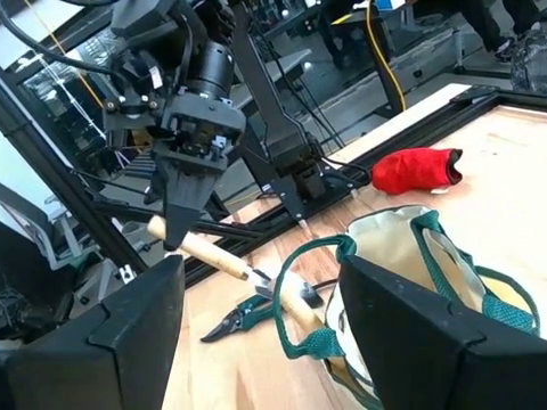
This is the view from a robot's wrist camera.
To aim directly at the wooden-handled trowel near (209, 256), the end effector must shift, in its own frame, down.
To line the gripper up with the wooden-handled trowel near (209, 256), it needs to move 33 millimeters left.
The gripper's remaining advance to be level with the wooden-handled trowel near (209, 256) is 190 millimeters.
